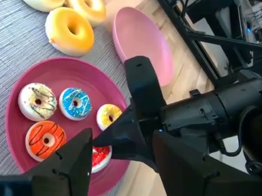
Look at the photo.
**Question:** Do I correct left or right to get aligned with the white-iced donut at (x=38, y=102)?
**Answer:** left

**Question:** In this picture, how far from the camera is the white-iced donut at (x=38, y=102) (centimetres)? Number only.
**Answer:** 24.6

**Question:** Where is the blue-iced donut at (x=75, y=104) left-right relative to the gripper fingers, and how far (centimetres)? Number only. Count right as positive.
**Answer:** -5.9

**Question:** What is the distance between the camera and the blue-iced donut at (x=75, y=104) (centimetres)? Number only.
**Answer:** 28.6

